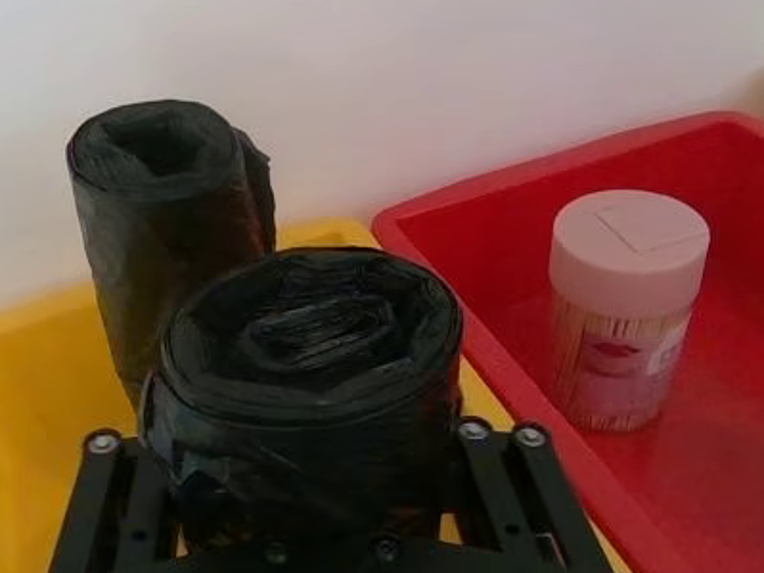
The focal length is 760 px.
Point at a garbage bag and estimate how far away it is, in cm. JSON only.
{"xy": [173, 202], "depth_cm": 16.7}
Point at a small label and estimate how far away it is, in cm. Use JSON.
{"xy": [625, 374], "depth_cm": 27.9}
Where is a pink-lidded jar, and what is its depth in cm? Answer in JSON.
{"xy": [629, 250], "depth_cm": 25.8}
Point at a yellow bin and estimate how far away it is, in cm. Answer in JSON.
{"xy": [12, 386], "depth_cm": 31.1}
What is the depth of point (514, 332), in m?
0.349
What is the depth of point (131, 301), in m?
0.188
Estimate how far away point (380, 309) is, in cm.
13.8
